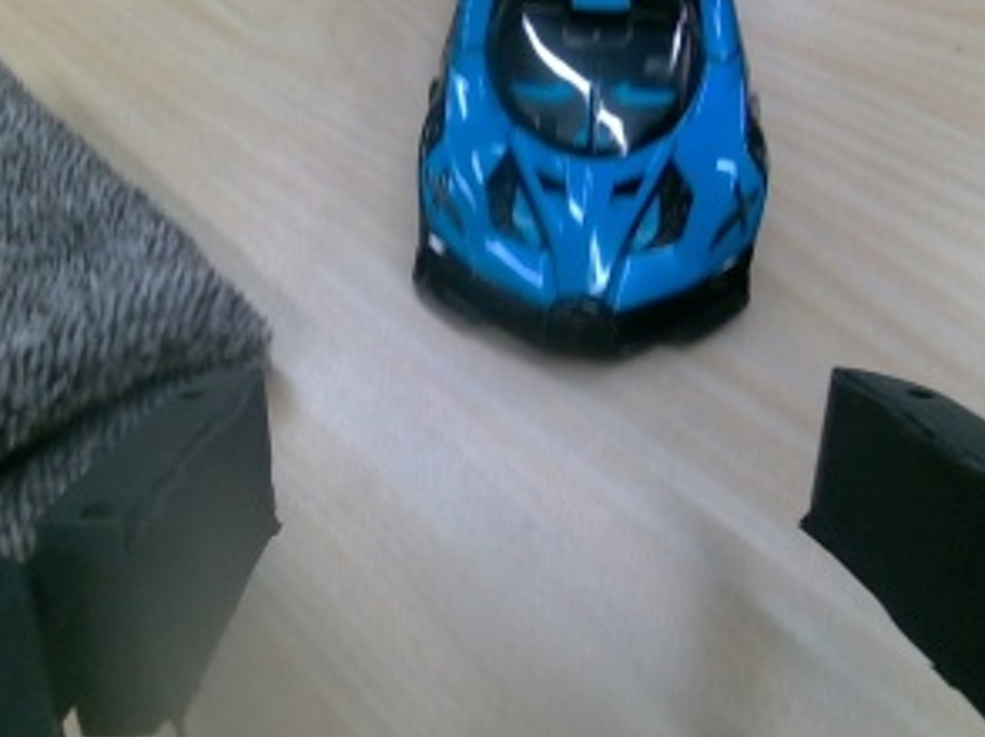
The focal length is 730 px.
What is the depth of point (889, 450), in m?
0.08
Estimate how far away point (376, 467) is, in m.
0.14
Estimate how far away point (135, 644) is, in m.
0.06
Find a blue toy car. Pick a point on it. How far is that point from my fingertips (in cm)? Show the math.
Where the fingertips would meet: at (534, 420), depth ≈ 11.2 cm
Blue toy car: at (594, 142), depth ≈ 14.2 cm
Forward = object depth - fingertip depth = 14.2 - 11.2 = 3.0 cm
Right of the fingertips ≈ 1.4 cm
Down from the fingertips ≈ -5.2 cm
Distance = √(forward² + right² + down²) = √(3.0² + 1.4² + (-5.2)²) = 6.2 cm
